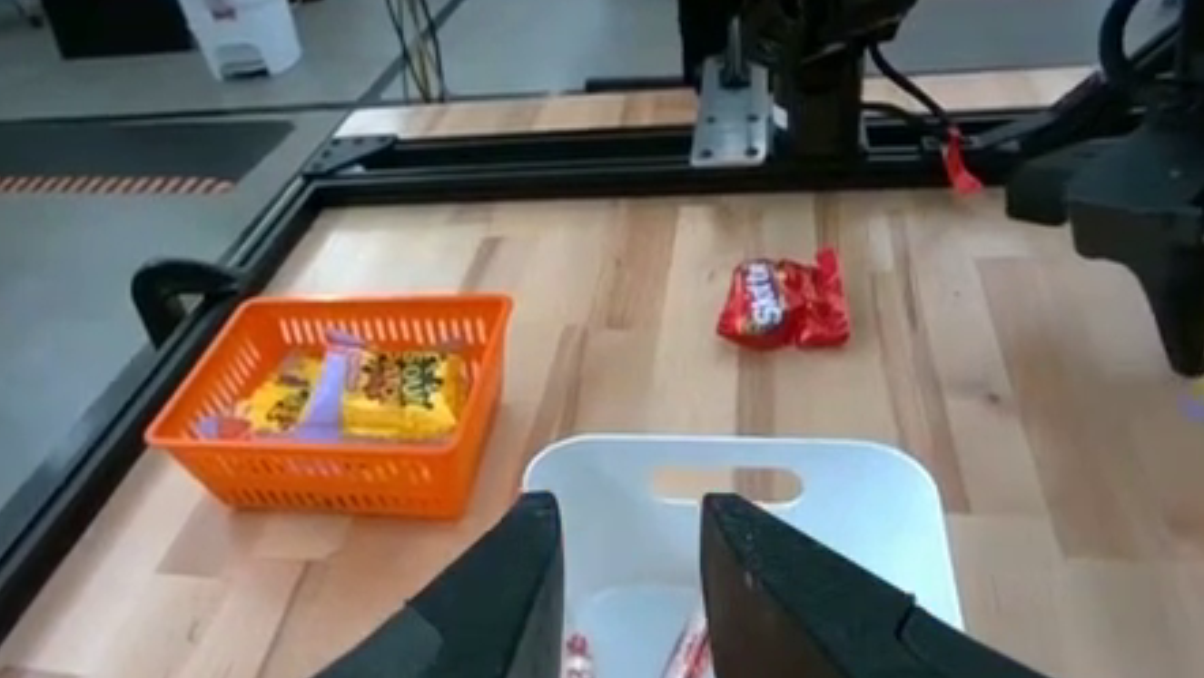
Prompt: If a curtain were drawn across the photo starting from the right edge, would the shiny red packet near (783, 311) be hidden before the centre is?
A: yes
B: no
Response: A

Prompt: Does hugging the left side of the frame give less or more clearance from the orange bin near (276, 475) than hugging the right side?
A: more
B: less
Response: B

